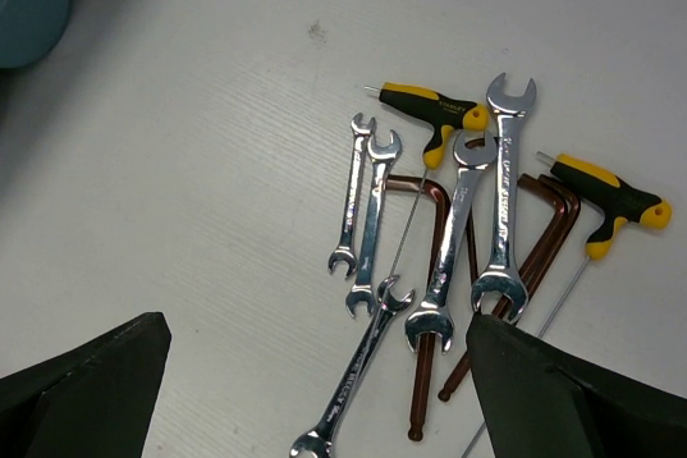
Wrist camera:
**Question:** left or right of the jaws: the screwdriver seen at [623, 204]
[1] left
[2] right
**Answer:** 2

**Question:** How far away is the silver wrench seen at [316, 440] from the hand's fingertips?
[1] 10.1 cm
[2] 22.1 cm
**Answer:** 2

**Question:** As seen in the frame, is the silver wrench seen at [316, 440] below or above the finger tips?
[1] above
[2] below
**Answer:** 2

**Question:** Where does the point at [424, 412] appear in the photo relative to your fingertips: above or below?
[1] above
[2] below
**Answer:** 2

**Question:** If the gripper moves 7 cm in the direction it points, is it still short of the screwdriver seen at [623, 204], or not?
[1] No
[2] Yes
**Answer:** 2

